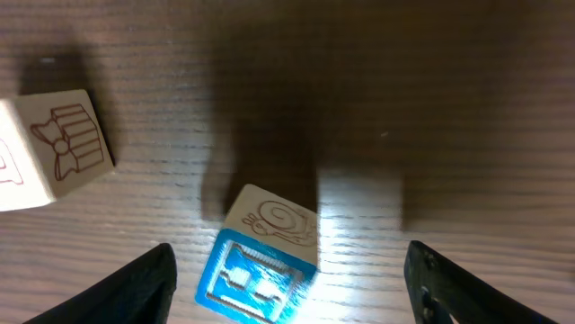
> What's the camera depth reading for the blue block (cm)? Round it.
8
